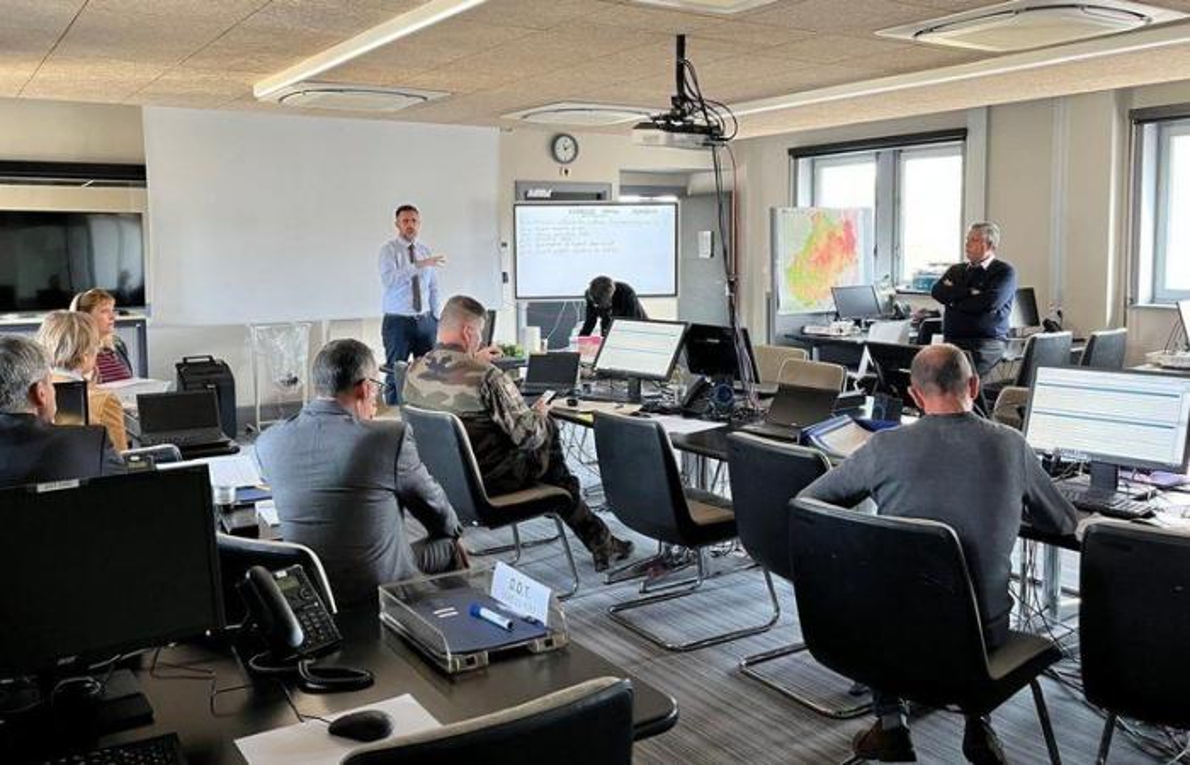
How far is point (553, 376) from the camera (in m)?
6.00
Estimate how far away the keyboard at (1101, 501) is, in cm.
326.8
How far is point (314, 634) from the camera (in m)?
2.06
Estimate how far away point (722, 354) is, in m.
5.31
